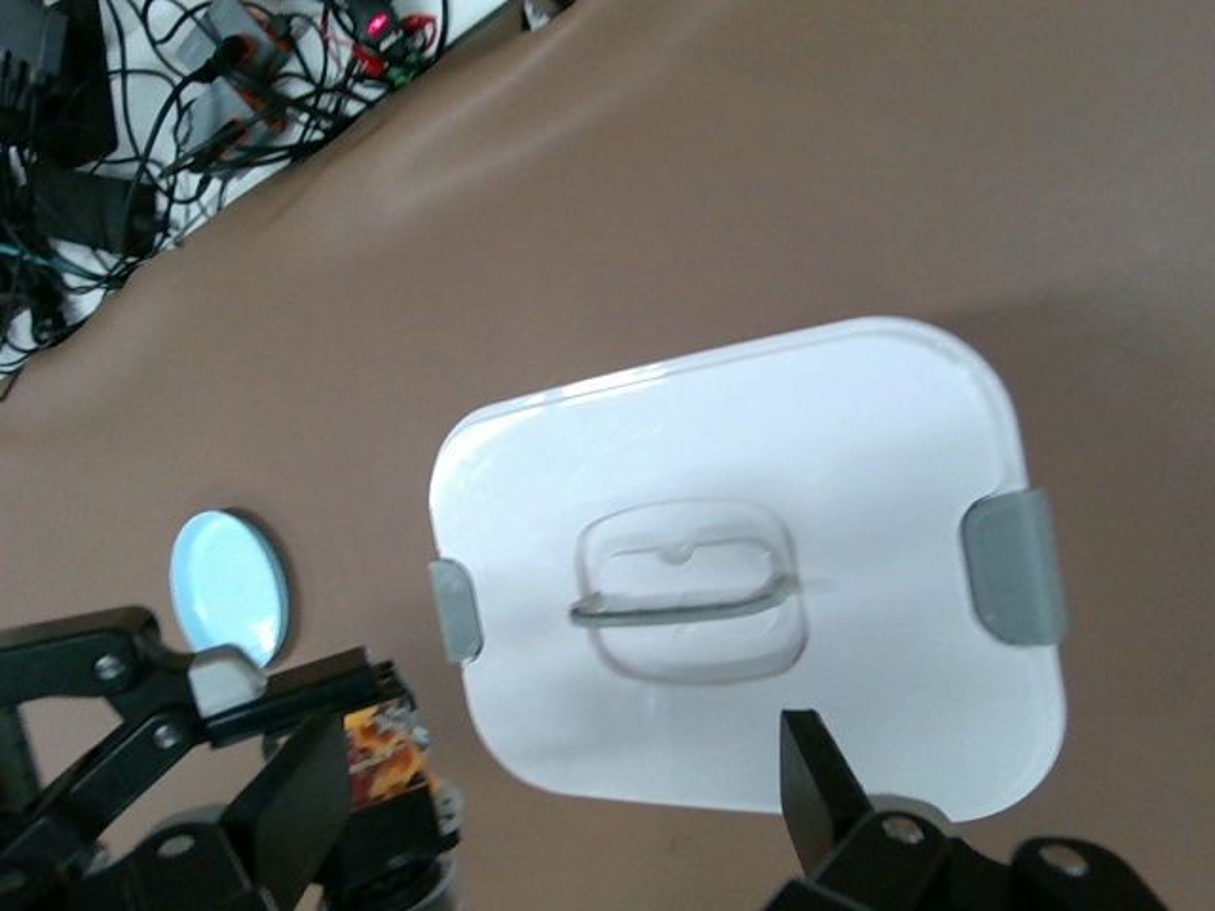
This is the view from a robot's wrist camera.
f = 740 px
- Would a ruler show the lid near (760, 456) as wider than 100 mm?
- yep
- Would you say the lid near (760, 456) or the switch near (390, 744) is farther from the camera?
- the lid
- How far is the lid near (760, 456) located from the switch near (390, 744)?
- approx. 21.0 cm
